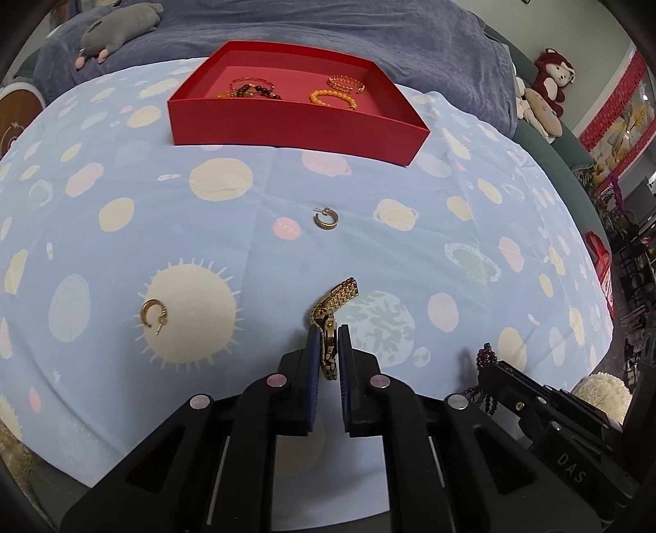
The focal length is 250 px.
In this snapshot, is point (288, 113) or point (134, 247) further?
point (288, 113)

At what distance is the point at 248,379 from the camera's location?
0.397ft

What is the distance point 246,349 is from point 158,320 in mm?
56

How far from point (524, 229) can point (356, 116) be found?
273mm

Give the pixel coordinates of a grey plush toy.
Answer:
(117, 35)

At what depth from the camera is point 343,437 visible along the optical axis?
117 mm

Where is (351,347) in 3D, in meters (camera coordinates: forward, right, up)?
(0.100, 0.009, -0.034)

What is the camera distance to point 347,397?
74 mm

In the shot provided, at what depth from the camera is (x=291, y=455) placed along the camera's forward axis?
0.347ft

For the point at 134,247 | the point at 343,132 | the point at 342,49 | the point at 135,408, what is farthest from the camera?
the point at 342,49

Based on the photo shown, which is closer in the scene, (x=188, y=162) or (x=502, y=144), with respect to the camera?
(x=188, y=162)

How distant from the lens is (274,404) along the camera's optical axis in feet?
0.236

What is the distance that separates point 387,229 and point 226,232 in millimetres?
120

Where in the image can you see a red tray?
[295, 123]

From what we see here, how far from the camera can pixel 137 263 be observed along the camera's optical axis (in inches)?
5.16

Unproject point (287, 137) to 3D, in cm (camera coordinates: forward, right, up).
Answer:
(20.3, -3.7, 11.5)

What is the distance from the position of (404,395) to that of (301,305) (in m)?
0.090

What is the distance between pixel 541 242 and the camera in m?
0.274

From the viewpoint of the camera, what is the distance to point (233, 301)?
5.48 inches

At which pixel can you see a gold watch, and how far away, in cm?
(334, 301), 15.0 cm

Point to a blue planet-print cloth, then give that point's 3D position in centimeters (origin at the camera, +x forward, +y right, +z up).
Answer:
(451, 172), at (26.8, 15.0, 11.5)
